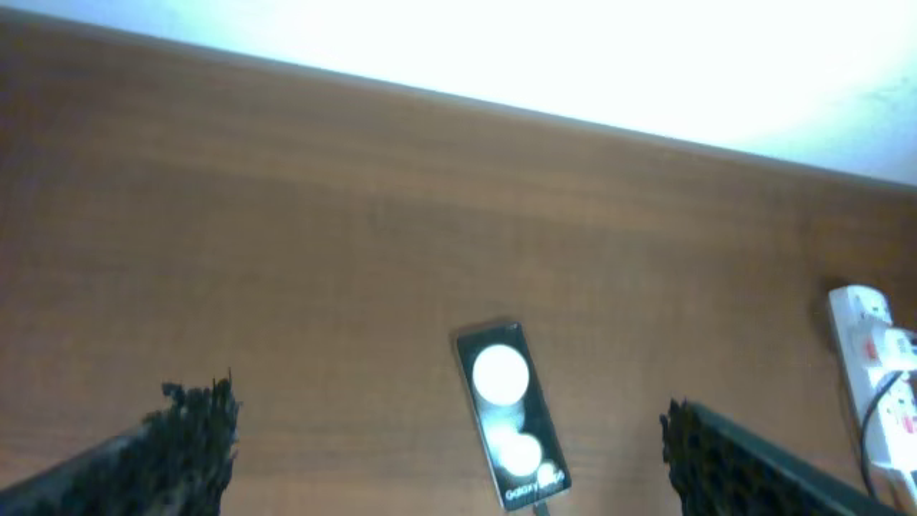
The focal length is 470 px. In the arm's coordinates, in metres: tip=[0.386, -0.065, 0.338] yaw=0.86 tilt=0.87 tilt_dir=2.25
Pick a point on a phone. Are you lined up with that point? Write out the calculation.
Phone: at (510, 416)
Where the gripper would land if it went straight down: (370, 445)
Error right in the image ≈ 0.128 m
Error up in the image ≈ 0.029 m
Image right, in the arm's axes = (cos(yaw), sin(yaw)) = (cos(0.86), sin(0.86)) = (0.652, 0.758)
Image up, in the arm's axes = (-sin(yaw), cos(yaw)) = (-0.758, 0.652)
Move = error right × image right + error up × image up = 0.128 × (0.652, 0.758) + 0.029 × (-0.758, 0.652) = (0.061, 0.116) m
Goal = tip + move = (0.386, -0.065) + (0.061, 0.116) = (0.447, 0.051) m
Length of the move = √(0.061² + 0.116²) = 0.131 m
Lined up (within 0.02 m)? 0.131 ≥ 0.02, so no
